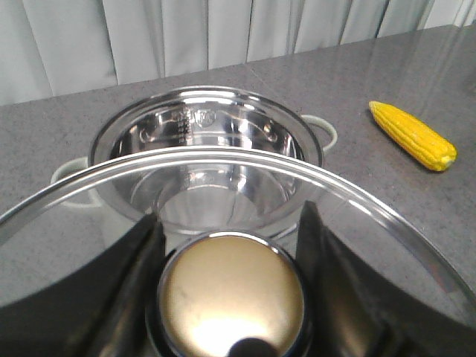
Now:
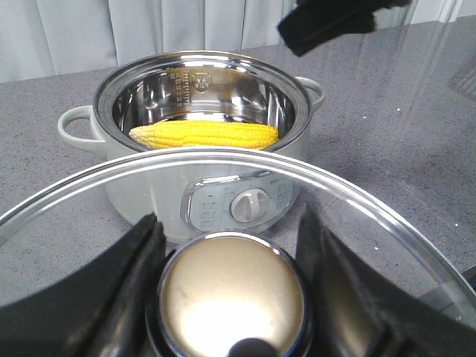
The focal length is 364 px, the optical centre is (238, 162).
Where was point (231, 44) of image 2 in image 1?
[236, 56]
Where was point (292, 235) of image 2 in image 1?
hidden
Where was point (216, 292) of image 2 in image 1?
moved
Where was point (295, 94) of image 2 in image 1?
[305, 139]
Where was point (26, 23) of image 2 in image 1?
[20, 46]
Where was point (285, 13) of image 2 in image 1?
[292, 24]
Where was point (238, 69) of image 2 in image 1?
[244, 106]
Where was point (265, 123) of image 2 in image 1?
hidden
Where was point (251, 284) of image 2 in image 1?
moved
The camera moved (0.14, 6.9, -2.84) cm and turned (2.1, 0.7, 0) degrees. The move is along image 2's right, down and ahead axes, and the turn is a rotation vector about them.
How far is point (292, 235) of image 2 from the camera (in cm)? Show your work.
Same point in image 1: hidden, so can't triangulate
Depth ≈ 42.3 cm
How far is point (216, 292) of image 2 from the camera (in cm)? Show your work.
Same point in image 1: it moved, so can't triangulate
Depth ≈ 9.4 cm
